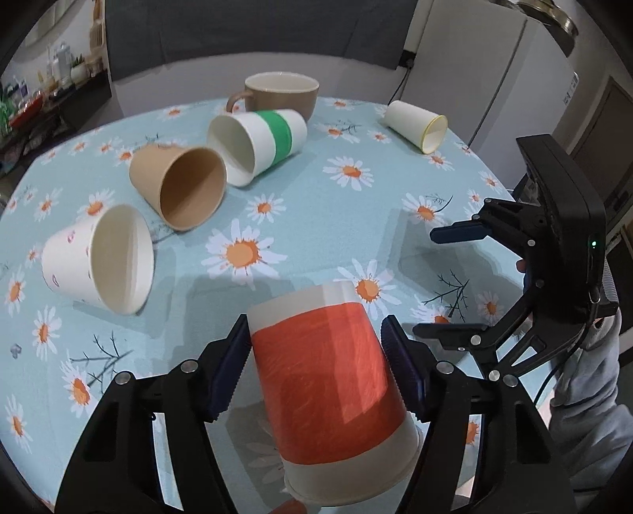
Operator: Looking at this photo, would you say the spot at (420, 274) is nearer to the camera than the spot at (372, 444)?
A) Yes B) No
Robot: B
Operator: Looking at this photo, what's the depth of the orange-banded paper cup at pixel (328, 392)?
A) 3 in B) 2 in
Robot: A
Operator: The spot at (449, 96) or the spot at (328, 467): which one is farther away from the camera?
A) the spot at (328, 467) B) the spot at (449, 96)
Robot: B
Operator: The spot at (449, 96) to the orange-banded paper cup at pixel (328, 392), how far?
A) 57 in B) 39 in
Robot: B
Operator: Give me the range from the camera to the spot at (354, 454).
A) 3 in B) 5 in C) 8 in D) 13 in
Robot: A
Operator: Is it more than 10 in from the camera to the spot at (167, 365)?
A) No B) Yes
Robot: A
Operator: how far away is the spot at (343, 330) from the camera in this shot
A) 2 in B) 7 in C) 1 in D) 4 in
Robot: D
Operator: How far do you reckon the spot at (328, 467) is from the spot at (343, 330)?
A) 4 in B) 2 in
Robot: B
